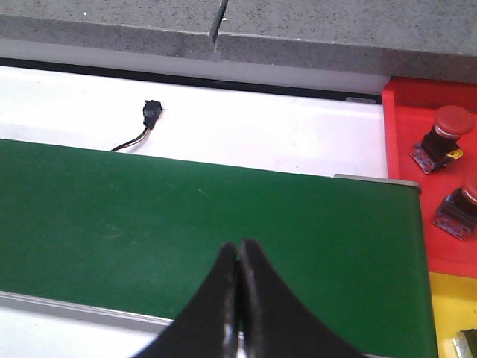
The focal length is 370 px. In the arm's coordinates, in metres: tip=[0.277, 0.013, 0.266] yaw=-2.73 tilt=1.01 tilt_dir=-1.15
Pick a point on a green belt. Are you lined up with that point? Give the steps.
Green belt: pixel (187, 224)
Where the gripper would land if lowered vertically: below the image
Gap right in the image ≈ -0.053 m
Gap up in the image ≈ 0.113 m
Image right, in the arm's axes = (cos(yaw), sin(yaw)) = (cos(-2.73), sin(-2.73)) = (-0.916, -0.400)
Image up, in the arm's axes = (-sin(yaw), cos(yaw)) = (0.400, -0.916)
Move = gap right * image right + gap up * image up = -0.053 * (-0.916, -0.400) + 0.113 * (0.400, -0.916) = (0.094, -0.082) m
Goal = tip + move = (0.277, 0.013) + (0.094, -0.082) = (0.371, -0.069) m
Length of the move = sqrt(0.094^2 + (-0.082)^2) = 0.125 m
Lined up (within 0.02 m)? 0.125 >= 0.02, so no
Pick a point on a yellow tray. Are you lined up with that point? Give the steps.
Yellow tray: pixel (447, 314)
Where the gripper would land if lowered vertically: below the image
Gap right in the image ≈ 0.180 m
Gap up in the image ≈ 0.053 m
Image right, in the arm's axes = (cos(yaw), sin(yaw)) = (cos(-2.73), sin(-2.73)) = (-0.916, -0.400)
Image up, in the arm's axes = (-sin(yaw), cos(yaw)) = (0.400, -0.916)
Move = gap right * image right + gap up * image up = 0.180 * (-0.916, -0.400) + 0.053 * (0.400, -0.916) = (-0.144, -0.121) m
Goal = tip + move = (0.277, 0.013) + (-0.144, -0.121) = (0.133, -0.108) m
Length of the move = sqrt((-0.144)^2 + (-0.121)^2) = 0.188 m
Lined up (within 0.02 m)? 0.188 >= 0.02, so no
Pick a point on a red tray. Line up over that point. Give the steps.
Red tray: pixel (406, 120)
Where the gripper would land if lowered vertically: below the image
Gap right in the image ≈ 0.206 m
Gap up in the image ≈ 0.289 m
Image right, in the arm's axes = (cos(yaw), sin(yaw)) = (cos(-2.73), sin(-2.73)) = (-0.916, -0.400)
Image up, in the arm's axes = (-sin(yaw), cos(yaw)) = (0.400, -0.916)
Move = gap right * image right + gap up * image up = 0.206 * (-0.916, -0.400) + 0.289 * (0.400, -0.916) = (-0.073, -0.347) m
Goal = tip + move = (0.277, 0.013) + (-0.073, -0.347) = (0.204, -0.334) m
Length of the move = sqrt((-0.073)^2 + (-0.347)^2) = 0.355 m
Lined up before the move (within 0.02 m)? 0.355 >= 0.02, so no
